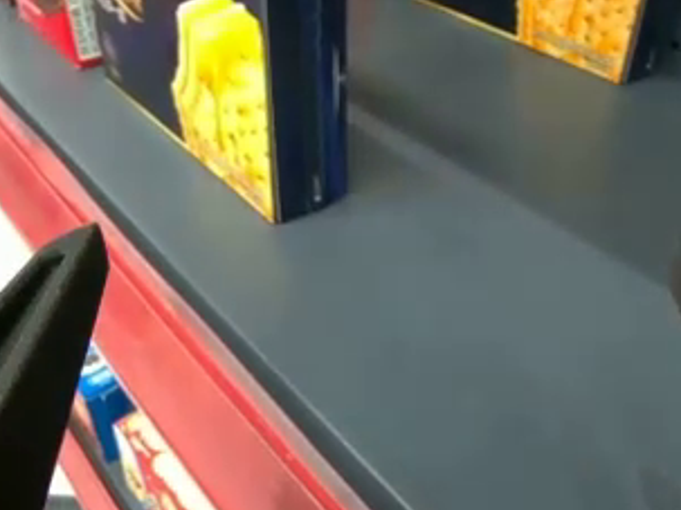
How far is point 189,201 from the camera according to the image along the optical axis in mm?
309

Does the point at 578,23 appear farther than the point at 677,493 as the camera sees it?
Yes

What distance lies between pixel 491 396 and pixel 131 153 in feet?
0.647

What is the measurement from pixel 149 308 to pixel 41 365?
6.75 inches

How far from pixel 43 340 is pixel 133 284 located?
17.9 centimetres

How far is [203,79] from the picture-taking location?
29.8 cm

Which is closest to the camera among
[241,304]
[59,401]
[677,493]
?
[59,401]

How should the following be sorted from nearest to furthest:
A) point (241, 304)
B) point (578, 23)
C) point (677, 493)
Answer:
1. point (677, 493)
2. point (241, 304)
3. point (578, 23)

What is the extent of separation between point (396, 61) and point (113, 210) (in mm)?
188

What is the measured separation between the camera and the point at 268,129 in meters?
0.271

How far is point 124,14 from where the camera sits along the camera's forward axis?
1.126ft

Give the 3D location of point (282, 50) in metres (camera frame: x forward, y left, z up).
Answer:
(0.253, 0.020, 0.070)

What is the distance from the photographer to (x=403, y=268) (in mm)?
279

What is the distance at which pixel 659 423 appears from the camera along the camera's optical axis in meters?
0.224

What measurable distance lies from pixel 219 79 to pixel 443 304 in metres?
0.122

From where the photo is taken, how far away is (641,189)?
1.051 feet

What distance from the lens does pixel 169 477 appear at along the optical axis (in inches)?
20.07

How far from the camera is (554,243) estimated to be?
0.953 ft

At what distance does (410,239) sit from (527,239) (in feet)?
0.153

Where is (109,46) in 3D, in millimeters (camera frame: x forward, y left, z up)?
(375, 117, 106)

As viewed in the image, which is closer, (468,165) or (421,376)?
(421,376)

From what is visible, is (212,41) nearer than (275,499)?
No

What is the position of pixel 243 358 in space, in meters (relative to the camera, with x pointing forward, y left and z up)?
(0.248, 0.032, -0.035)
